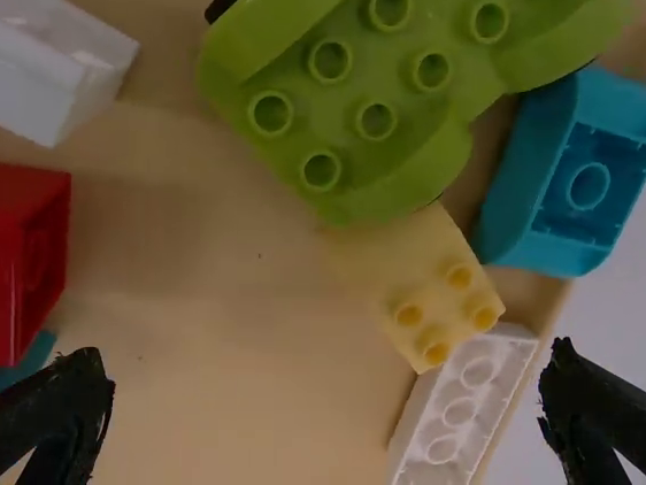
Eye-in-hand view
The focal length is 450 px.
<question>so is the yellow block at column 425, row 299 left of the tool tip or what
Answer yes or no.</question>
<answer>No</answer>
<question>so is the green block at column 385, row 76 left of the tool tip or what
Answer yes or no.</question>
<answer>No</answer>
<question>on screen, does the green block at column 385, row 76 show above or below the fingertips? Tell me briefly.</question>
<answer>The green block at column 385, row 76 appears above the fingertips in the picture.</answer>
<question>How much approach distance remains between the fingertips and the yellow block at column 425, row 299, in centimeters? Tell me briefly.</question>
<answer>2.7 centimetres forward.</answer>
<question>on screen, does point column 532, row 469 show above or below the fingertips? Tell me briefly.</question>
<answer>In the picture, point column 532, row 469 is below the fingertips.</answer>
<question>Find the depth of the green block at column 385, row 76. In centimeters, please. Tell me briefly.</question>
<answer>About 9.7 centimetres.</answer>
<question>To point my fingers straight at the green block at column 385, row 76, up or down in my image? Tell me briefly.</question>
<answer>Go up.</answer>
